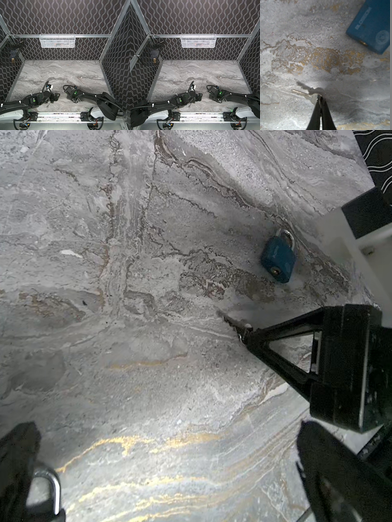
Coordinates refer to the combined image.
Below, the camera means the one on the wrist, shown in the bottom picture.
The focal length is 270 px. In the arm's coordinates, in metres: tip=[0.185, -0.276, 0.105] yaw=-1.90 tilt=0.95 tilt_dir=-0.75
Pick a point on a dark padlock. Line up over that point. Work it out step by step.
Dark padlock: pixel (50, 520)
Spot straight below the gripper: (91, 422)
Gap right in the image ≈ -0.019 m
Gap up in the image ≈ -0.043 m
Image right, in the arm's axes = (cos(yaw), sin(yaw)) = (cos(-1.90), sin(-1.90)) = (-0.323, -0.946)
Image up, in the arm's axes = (-sin(yaw), cos(yaw)) = (0.946, -0.323)
Move = gap right × image right + gap up × image up = -0.019 × (-0.323, -0.946) + (-0.043) × (0.946, -0.323) = (-0.035, 0.032) m
New position = tip + move = (0.185, -0.276) + (-0.035, 0.032) = (0.150, -0.244) m
Length of the move = √((-0.035)² + 0.032²) = 0.047 m
Lined up to begin with (within 0.02 m)? 0.047 ≥ 0.02, so no
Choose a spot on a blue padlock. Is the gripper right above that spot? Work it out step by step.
Blue padlock: pixel (279, 259)
Spot straight below the gripper: (91, 422)
Gap right in the image ≈ 0.180 m
Gap up in the image ≈ 0.140 m
Image right, in the arm's axes = (cos(yaw), sin(yaw)) = (cos(-1.90), sin(-1.90)) = (-0.323, -0.946)
Image up, in the arm's axes = (-sin(yaw), cos(yaw)) = (0.946, -0.323)
Move = gap right × image right + gap up × image up = 0.180 × (-0.323, -0.946) + 0.140 × (0.946, -0.323) = (0.074, -0.215) m
New position = tip + move = (0.185, -0.276) + (0.074, -0.215) = (0.259, -0.491) m
Length of the move = √(0.074² + (-0.215)²) = 0.227 m
Lined up (within 0.02 m)? 0.227 ≥ 0.02, so no
